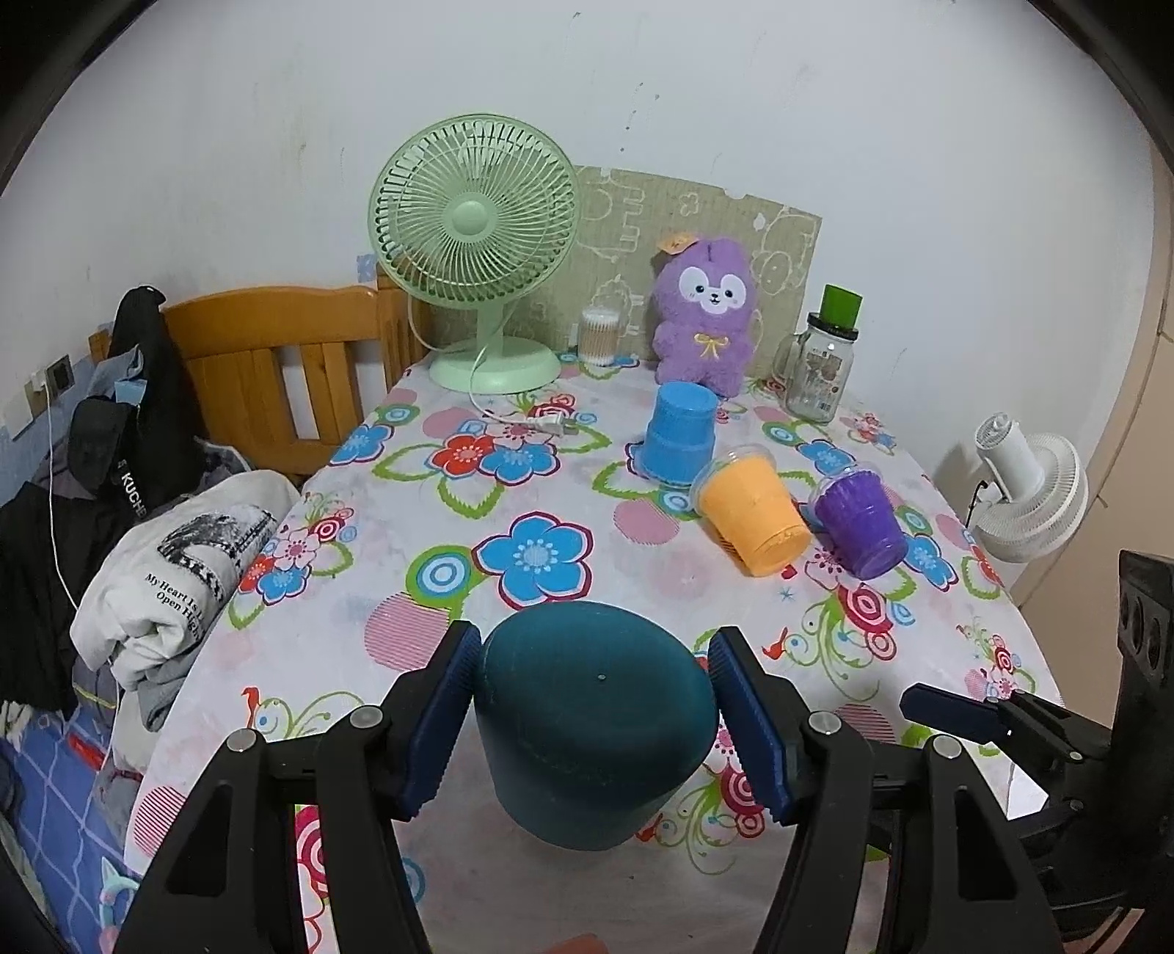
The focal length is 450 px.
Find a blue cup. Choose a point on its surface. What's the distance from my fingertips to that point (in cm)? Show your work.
Where the fingertips would meet: pixel (590, 629), depth ≈ 13.1 cm
Blue cup: pixel (679, 434), depth ≈ 36.8 cm
Forward = object depth - fingertip depth = 36.8 - 13.1 = 23.7 cm
Right of the fingertips ≈ 7.4 cm
Down from the fingertips ≈ -9.9 cm
Distance = √(forward² + right² + down²) = √(23.7² + 7.4² + (-9.9)²) = 26.7 cm
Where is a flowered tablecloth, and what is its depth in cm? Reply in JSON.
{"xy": [456, 573], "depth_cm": 30.0}
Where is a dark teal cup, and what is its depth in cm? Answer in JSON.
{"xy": [591, 723], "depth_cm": 9.2}
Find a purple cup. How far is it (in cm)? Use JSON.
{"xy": [859, 525], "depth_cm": 31.3}
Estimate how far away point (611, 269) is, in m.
0.579
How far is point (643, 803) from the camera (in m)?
0.092
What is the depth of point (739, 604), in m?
0.301
